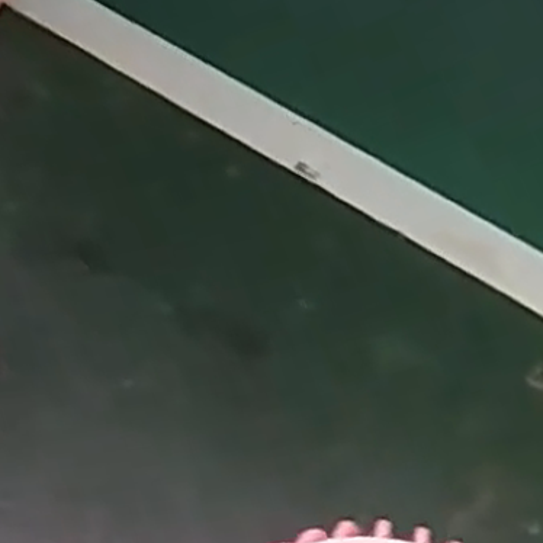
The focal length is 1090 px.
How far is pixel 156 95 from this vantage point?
702 mm

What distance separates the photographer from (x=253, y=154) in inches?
26.28

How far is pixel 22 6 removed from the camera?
0.73m

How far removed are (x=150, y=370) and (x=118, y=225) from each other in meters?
0.10

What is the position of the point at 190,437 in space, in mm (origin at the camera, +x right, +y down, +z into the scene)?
(-41, 85, 552)

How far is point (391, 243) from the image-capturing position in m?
0.63

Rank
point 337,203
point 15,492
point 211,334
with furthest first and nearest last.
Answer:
point 337,203 > point 211,334 > point 15,492

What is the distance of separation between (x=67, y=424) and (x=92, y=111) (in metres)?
0.22

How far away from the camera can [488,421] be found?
56.7 centimetres

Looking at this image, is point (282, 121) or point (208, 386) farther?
point (282, 121)

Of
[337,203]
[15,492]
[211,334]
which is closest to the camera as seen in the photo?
[15,492]

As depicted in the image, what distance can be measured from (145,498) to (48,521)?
48 mm

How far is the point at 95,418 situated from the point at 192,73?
265 millimetres

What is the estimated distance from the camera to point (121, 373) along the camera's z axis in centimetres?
56.8

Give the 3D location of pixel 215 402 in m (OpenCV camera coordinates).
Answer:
(-0.029, 0.068, 0.564)

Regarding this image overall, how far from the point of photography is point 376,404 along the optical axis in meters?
0.57

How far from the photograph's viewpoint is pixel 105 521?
51.5 centimetres

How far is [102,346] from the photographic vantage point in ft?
1.90

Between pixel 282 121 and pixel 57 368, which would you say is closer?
pixel 57 368

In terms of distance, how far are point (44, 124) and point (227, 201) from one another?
0.13 m

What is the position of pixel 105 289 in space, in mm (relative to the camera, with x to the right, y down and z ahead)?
(-92, 10, 600)

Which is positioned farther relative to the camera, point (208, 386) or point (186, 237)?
point (186, 237)

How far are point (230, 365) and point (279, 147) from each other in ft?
0.51
